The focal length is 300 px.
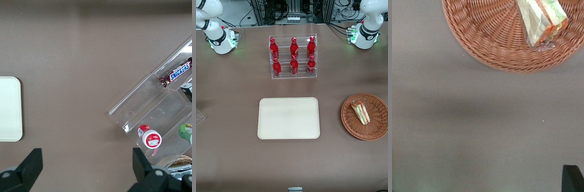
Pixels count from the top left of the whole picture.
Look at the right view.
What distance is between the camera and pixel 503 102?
65.7 centimetres

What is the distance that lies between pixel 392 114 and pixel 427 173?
0.543 feet

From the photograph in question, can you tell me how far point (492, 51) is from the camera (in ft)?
1.923

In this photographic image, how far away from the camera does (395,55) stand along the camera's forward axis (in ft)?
2.106

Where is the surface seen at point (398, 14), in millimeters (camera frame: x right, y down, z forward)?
(-182, -167, 611)

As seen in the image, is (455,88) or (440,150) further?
(440,150)

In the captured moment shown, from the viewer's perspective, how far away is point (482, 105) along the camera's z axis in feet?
2.180

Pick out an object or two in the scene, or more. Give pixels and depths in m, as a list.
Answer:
- sandwich (538, 7): 0.481 m

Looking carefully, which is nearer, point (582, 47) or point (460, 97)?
point (582, 47)

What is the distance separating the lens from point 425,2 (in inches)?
23.53

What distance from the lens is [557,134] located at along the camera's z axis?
673mm

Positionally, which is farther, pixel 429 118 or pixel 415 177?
pixel 415 177

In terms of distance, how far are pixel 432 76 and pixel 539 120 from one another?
25.2 centimetres

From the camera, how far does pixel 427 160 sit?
724mm

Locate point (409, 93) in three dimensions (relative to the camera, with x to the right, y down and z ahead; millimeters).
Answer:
(-171, -5, 669)

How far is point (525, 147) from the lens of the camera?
0.690m

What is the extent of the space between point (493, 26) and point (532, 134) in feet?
0.833

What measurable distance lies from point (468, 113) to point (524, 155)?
0.161 meters
